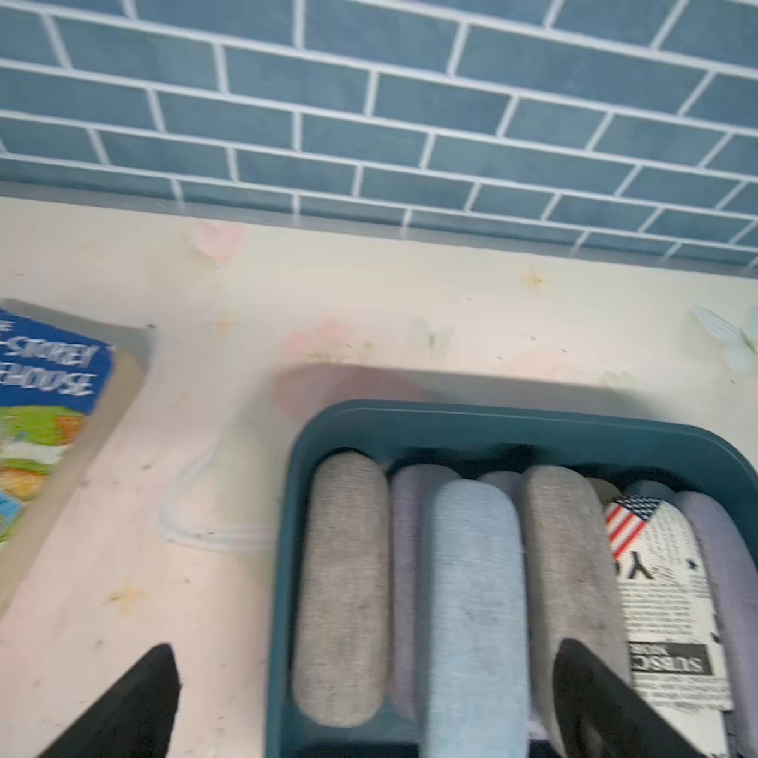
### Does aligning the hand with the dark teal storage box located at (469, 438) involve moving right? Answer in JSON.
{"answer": true}

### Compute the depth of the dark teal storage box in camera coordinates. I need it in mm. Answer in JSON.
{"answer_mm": 325}

